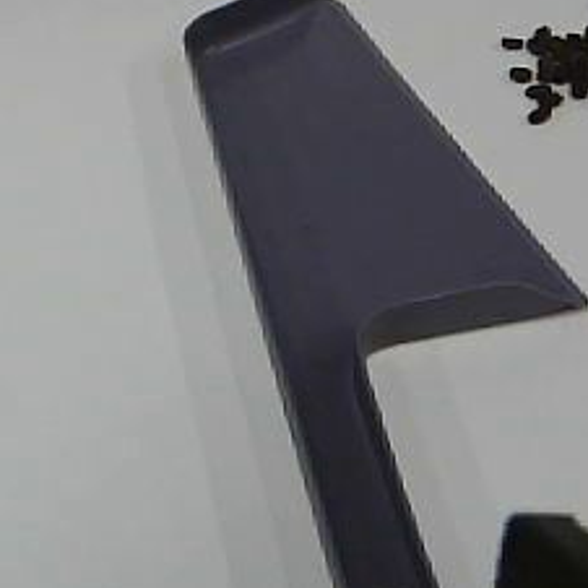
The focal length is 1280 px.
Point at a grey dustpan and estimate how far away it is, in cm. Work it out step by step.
Pixel: (370, 206)
Opposite edges: (276, 374), (579, 289)
Size in pixels = sqrt((579 - 276)^2 + (374 - 289)^2) = 315 px
True size: about 11.1 cm
Depth = focal length * true size / size in pixels = 1280 * 11.1 / 315 = 45.1 cm
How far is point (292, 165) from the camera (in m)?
0.50
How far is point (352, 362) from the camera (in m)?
0.44
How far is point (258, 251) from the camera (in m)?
0.48
